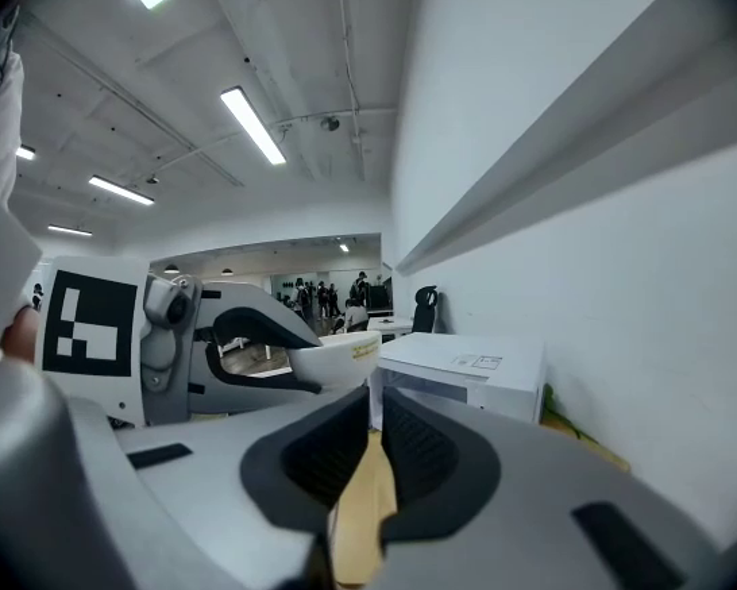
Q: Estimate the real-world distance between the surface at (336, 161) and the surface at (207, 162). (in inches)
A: approximately 87.7 in
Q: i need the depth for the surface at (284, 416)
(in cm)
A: approximately 7.1 cm
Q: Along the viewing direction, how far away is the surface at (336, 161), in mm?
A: approximately 3046 mm
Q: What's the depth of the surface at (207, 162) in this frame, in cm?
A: approximately 251.9 cm
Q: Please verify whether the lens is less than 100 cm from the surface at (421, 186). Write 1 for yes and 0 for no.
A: 0
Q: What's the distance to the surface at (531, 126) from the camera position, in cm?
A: approximately 28.5 cm
